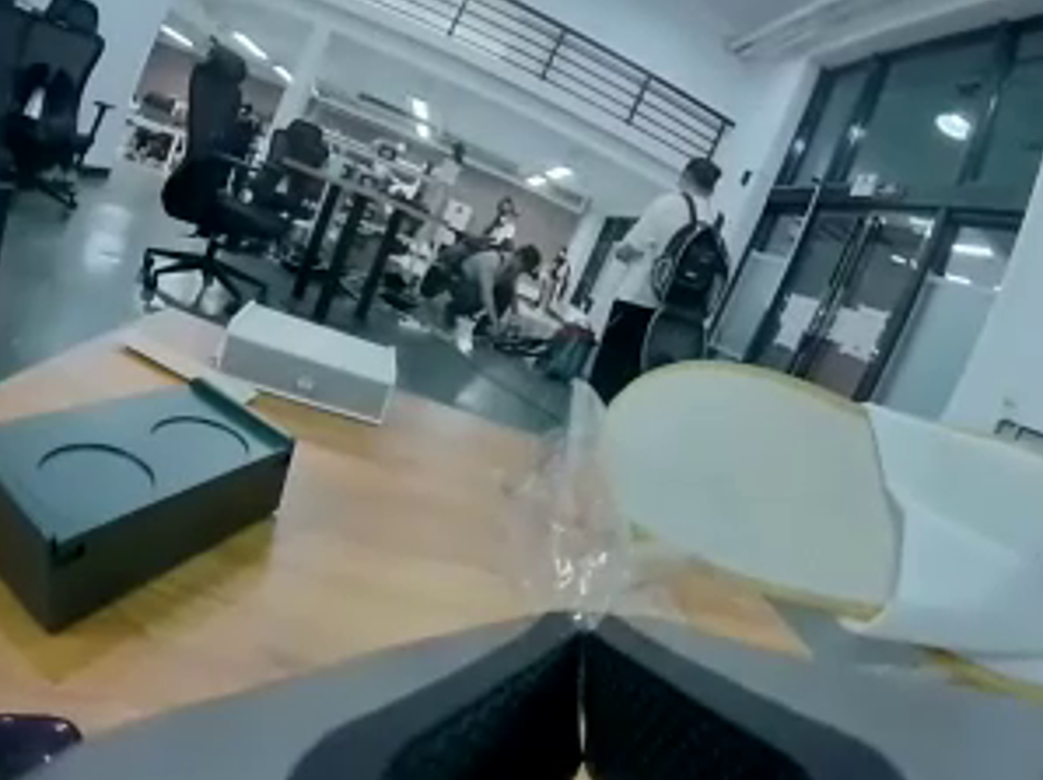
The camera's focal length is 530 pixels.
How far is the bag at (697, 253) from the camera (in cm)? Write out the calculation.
Actual size: about 49.2 cm
Endpoints: (671, 313), (712, 220)
Apparent size = sqrt((712 - 671)^2 + (313 - 220)^2) = 102 px
Distance from the camera = focal length * actual size / apparent size = 530 * 49.2 / 102 = 255.6 cm
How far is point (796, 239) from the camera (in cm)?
530.7
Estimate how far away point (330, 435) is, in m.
0.67
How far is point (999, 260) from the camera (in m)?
3.29
